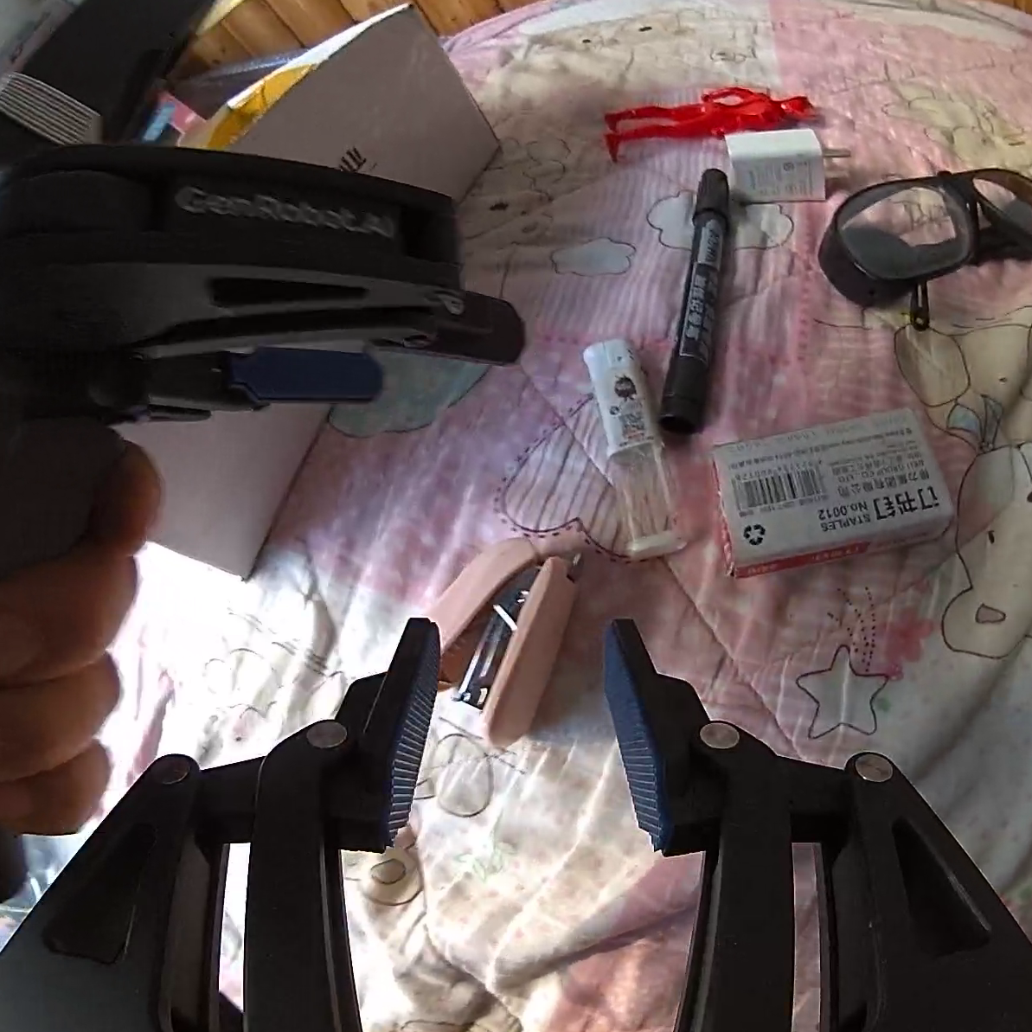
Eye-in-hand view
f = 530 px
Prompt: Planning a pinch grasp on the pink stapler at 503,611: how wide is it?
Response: About 41 millimeters.

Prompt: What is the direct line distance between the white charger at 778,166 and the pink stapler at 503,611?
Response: About 212 millimeters.

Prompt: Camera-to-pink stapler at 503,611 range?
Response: About 155 millimeters.

